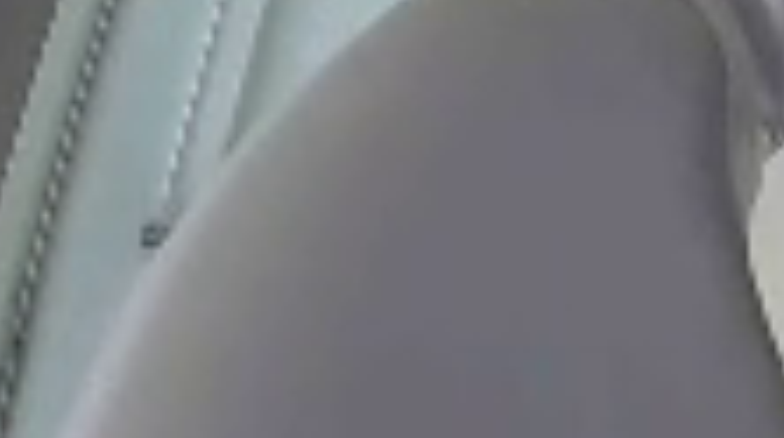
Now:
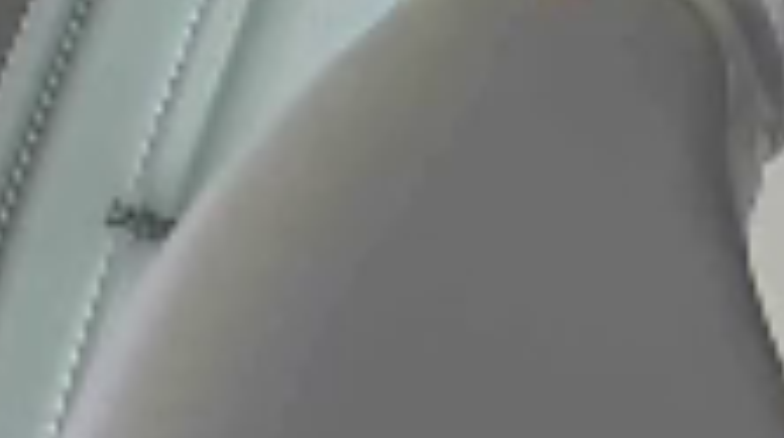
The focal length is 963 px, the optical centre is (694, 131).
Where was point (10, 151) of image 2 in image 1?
[38, 185]
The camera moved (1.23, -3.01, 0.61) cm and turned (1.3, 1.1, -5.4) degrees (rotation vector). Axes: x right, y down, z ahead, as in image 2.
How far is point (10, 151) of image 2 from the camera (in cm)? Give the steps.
Same point in image 1: (38, 185)
Lens distortion: too large to triangulate
Depth by eye: about 147.6 cm
